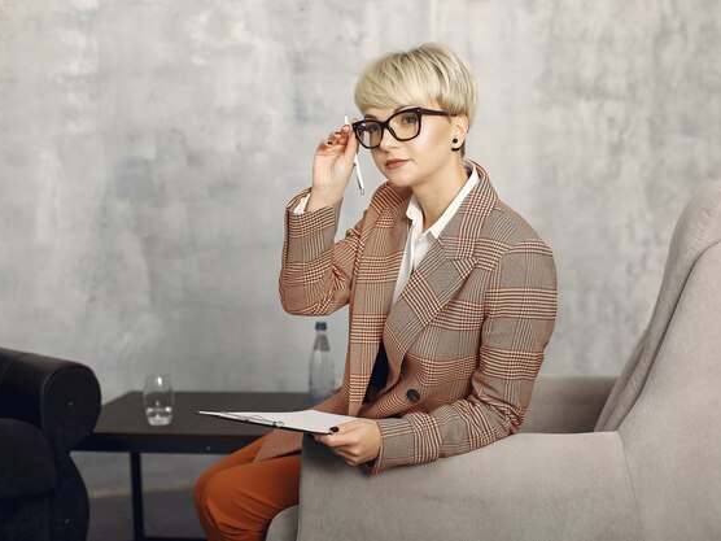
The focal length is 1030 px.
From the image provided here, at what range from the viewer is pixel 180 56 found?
3583 mm

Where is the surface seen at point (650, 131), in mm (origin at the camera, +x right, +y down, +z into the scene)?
(995, -476, 3517)

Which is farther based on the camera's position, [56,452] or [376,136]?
[56,452]

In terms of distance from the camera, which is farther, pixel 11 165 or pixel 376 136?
pixel 11 165

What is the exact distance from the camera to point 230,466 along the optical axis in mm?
1979

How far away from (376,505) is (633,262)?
7.51 feet

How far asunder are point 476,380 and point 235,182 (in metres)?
2.07

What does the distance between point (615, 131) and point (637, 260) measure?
0.45m

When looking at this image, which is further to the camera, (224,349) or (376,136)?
(224,349)

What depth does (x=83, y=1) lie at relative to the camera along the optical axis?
3585 mm

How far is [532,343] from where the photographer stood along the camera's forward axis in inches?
65.2

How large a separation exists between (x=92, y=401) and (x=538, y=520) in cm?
136

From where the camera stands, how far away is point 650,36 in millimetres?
3490

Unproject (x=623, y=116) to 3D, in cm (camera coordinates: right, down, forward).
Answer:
(90, -53, 352)

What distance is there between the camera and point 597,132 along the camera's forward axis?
3.53m

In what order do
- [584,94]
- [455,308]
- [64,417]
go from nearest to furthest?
1. [455,308]
2. [64,417]
3. [584,94]

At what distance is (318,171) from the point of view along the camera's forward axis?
1923 mm

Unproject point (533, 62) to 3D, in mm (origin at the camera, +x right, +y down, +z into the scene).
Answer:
(594, -712, 3522)

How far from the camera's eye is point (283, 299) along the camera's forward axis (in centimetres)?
194

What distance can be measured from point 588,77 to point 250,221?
49.9 inches

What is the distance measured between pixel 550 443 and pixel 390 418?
10.1 inches

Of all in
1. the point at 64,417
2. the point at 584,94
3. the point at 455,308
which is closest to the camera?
the point at 455,308

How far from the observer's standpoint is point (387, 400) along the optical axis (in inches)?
70.8
